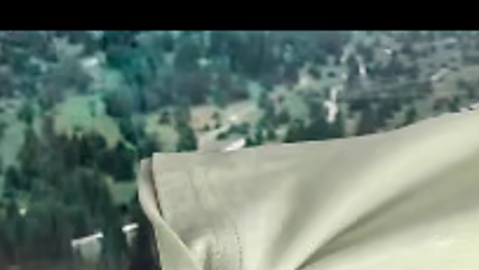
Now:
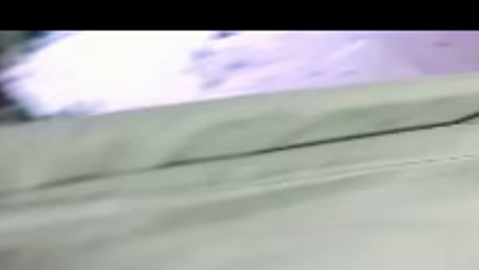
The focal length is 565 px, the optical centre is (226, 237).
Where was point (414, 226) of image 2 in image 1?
out of view
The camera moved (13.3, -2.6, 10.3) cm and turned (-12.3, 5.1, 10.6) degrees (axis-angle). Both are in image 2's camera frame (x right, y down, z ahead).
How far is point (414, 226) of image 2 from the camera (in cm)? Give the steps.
Match in image 1: out of view, so can't triangulate
Estimated depth ~ 32.6 cm
